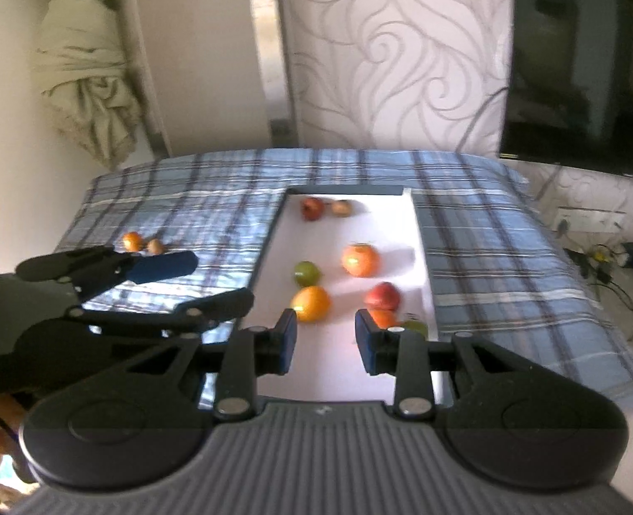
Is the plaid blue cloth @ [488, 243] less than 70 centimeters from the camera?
yes

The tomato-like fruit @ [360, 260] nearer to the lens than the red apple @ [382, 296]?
no

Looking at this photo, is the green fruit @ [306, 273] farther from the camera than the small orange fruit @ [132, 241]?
no

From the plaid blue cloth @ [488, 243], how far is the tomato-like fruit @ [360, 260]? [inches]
About 7 inches, straight-line.

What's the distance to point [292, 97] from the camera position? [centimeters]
Point [292, 97] sits about 61 centimeters away.

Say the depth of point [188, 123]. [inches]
Maybe 26 inches.

